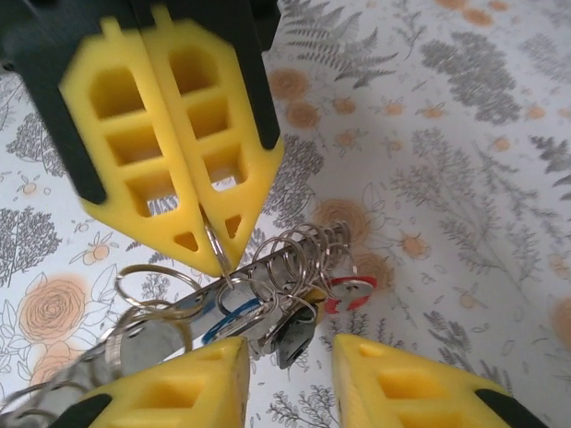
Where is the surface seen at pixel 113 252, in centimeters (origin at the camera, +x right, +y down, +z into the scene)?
(-11.7, 2.6, 24.3)

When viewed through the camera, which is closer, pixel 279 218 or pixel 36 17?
pixel 36 17

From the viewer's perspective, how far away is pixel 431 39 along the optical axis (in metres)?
0.371

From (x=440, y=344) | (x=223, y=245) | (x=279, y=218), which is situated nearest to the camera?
(x=223, y=245)

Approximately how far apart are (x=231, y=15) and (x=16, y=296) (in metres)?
0.234

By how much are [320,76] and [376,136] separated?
84 millimetres

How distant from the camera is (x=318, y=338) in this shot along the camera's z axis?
0.221 meters

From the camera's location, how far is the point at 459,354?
8.62 inches

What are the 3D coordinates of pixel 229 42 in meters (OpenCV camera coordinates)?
(-0.013, -0.041, 0.085)

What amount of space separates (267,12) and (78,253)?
0.660 feet

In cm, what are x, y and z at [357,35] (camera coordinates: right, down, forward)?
(7.4, -18.4, 36.8)

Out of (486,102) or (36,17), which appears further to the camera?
(486,102)

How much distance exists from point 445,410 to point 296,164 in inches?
9.38

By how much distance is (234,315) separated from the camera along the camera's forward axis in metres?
0.121

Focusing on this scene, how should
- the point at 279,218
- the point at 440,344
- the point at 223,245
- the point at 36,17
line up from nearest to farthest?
the point at 36,17
the point at 223,245
the point at 440,344
the point at 279,218

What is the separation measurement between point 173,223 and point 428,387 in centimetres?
6.7

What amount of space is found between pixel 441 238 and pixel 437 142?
9.1 cm

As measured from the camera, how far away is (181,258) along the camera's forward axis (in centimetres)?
9.2

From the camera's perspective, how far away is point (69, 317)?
221 millimetres

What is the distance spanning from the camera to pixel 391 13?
390mm

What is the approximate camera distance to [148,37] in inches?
3.12

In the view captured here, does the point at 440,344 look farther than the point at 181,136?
Yes

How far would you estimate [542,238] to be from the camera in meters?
0.261
